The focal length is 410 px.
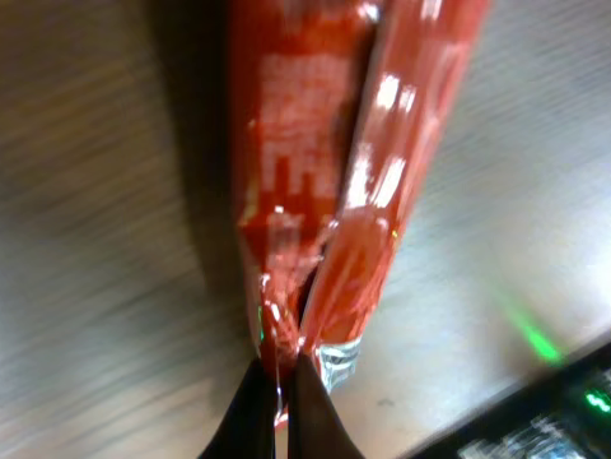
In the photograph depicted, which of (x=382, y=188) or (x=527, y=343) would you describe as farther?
(x=527, y=343)

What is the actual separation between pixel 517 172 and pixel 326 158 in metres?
0.06

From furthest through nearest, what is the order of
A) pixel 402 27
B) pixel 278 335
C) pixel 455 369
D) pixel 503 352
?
1. pixel 503 352
2. pixel 455 369
3. pixel 278 335
4. pixel 402 27

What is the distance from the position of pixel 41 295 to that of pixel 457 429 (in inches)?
15.63

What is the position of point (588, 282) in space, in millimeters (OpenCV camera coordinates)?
(139, 26, 209)

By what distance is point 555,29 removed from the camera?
0.218 ft

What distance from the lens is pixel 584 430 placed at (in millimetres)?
363

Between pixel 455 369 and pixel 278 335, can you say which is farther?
pixel 455 369

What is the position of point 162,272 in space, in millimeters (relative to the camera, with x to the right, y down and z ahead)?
(-22, 7, 62)

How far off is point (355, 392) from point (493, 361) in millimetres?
124

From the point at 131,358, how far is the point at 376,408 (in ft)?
0.48

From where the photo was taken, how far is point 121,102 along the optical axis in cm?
4.2

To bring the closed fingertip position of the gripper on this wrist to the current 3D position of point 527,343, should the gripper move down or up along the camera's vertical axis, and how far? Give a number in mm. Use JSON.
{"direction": "down", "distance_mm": 34}

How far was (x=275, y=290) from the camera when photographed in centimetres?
7.1

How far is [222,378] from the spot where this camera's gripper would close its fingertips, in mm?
14

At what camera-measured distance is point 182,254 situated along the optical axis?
0.06m

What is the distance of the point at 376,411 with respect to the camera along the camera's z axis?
0.20 meters

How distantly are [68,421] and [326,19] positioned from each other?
85 mm

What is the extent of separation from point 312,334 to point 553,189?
0.07 metres

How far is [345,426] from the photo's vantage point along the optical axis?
0.622 feet

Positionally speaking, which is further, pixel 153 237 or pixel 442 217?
pixel 442 217

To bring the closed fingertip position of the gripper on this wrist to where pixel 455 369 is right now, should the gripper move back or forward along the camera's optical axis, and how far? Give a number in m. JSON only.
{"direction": "forward", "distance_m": 0.114}

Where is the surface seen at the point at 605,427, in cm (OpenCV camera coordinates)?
(25.4, 16.8, 36.0)

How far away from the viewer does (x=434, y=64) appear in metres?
0.06

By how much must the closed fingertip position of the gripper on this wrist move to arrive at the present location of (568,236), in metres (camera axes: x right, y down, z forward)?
(0.094, -0.032, 0.048)

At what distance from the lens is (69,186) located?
4.6cm

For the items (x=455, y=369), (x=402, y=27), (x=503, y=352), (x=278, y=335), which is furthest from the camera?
(x=503, y=352)
